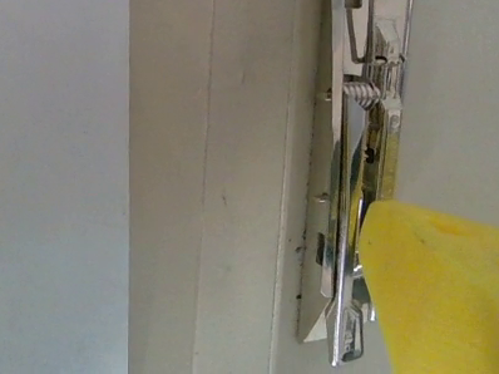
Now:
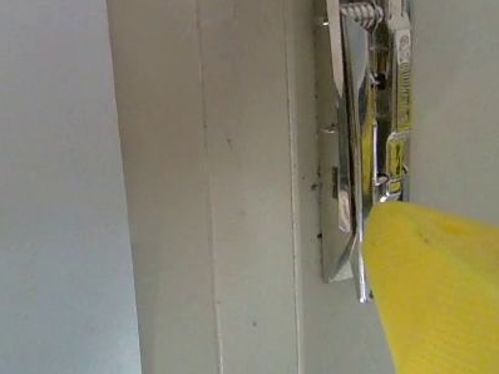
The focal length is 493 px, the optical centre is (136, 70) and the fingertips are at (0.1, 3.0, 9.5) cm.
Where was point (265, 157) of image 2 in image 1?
[256, 217]
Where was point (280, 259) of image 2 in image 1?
[260, 316]
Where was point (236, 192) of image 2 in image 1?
[225, 248]
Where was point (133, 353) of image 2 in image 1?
out of view
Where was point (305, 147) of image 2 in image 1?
[294, 211]
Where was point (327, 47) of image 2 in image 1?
[328, 119]
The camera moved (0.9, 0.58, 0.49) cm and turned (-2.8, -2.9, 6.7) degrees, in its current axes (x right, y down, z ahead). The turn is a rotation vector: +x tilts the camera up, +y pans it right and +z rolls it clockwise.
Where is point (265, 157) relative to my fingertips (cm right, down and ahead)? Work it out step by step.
Match in image 1: (256, 217)
Lens distortion: small
With the camera's turn undone = (256, 217) rotated by (2.8, 2.9, -6.7) degrees = (296, 177)
Shift in x = 296 - 265 = 31 px
Pixels from centre = 296 - 136 = 160 px
Depth = (focal length × move right - pixels from centre × move ahead) / shift = (493 × 0.9 - 160 × 0.49) / 31 = (443.7 - 78.4) / 31 = 365.3 / 31 = 11.8 cm
Right of the camera = (x - centre x) × depth / focal length = (265 - 136) × 11.8 / 493 = 3.1 cm
Down from the camera = (y - centre y) × depth / focal length = (157 - 70) × 11.8 / 493 = 2.1 cm
Offset = (right, down, depth) - fingertips = (3.1, 2.1, 11.8) - (0.1, 3.0, 9.5) = (3.0, -0.9, 2.3) cm
If I closed now, would that point be between the fingertips? no
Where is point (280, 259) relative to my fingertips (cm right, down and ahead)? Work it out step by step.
Match in image 1: (260, 316)
Lens distortion: small
With the camera's turn undone = (260, 316) rotated by (2.8, 2.9, -6.7) degrees = (310, 273)
Shift in x = 310 - 280 = 30 px
Pixels from centre = 310 - 136 = 174 px
Depth = (focal length × move right - pixels from centre × move ahead) / shift = (493 × 0.9 - 174 × 0.49) / 30 = (443.7 - 85.26) / 30 = 358.44 / 30 = 11.9 cm
Right of the camera = (x - centre x) × depth / focal length = (280 - 136) × 11.9 / 493 = 3.5 cm
Down from the camera = (y - centre y) × depth / focal length = (259 - 70) × 11.9 / 493 = 4.6 cm
Offset = (right, down, depth) - fingertips = (3.5, 4.6, 11.9) - (0.1, 3.0, 9.5) = (3.4, 1.6, 2.4) cm
If I closed now, would that point be between the fingertips? no
